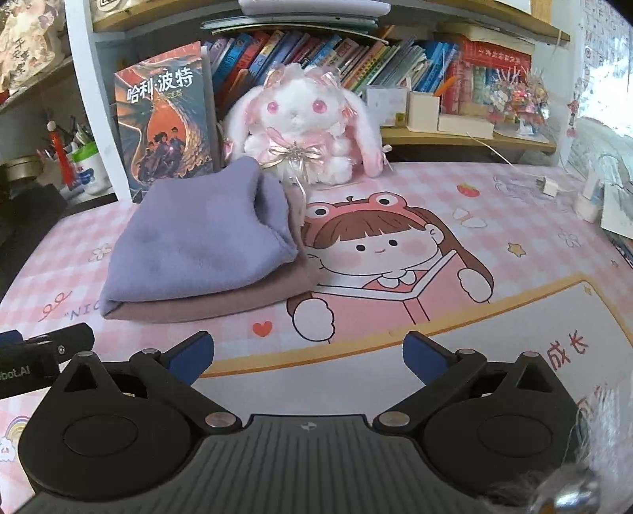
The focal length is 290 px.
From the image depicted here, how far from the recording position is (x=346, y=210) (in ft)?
1.172

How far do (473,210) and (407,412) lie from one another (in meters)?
0.363

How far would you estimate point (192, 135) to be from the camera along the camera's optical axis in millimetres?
365

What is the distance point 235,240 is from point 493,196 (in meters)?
0.374

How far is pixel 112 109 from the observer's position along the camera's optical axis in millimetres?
358

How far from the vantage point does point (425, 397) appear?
6.3cm

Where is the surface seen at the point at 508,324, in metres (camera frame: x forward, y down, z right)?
(0.213, 0.054, 0.179)

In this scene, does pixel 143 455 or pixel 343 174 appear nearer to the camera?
pixel 143 455

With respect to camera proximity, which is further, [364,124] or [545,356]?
[364,124]

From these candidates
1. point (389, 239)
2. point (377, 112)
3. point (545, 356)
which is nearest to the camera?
point (545, 356)

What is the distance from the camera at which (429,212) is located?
1.132 feet

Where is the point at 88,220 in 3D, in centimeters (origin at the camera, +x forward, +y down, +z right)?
(41.7, -7.7, -38.6)

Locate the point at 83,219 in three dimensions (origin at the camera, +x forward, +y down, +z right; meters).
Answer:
(0.424, -0.081, -0.407)

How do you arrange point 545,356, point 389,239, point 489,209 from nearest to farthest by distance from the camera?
point 545,356
point 389,239
point 489,209

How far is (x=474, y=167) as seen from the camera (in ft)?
1.467

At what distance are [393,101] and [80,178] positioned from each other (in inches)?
24.76

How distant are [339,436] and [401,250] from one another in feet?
0.875

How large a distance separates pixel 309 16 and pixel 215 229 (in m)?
0.358

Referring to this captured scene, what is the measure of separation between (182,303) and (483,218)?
0.360 meters

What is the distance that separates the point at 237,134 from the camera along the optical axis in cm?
38.6

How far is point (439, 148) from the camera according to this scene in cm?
47.5

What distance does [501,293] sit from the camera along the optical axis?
23.9 cm

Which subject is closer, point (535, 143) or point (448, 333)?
point (448, 333)
